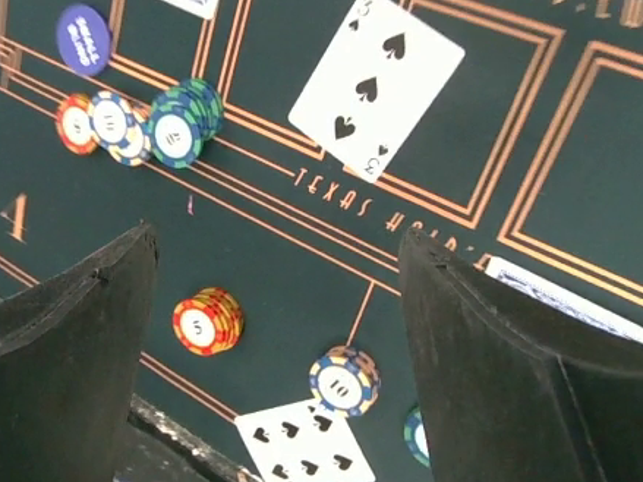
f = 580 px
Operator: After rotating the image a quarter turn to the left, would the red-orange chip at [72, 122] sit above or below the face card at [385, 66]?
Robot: below
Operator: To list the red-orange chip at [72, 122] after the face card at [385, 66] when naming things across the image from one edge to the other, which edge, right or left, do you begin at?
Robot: right
